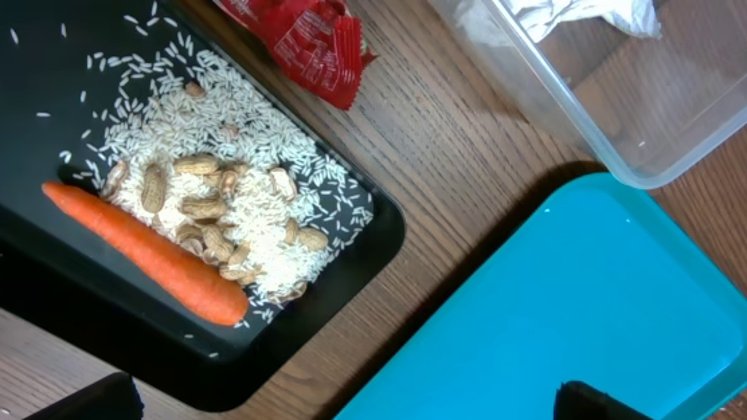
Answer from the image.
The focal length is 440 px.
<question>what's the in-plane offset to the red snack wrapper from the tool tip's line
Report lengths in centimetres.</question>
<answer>1.8 cm to the left, 7.1 cm up</answer>
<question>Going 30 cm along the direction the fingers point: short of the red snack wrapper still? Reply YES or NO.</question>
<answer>NO</answer>
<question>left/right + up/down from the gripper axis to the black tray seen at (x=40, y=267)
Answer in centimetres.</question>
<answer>18.8 cm to the left, 5.9 cm down</answer>
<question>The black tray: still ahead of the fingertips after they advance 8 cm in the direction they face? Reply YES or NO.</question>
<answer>YES</answer>
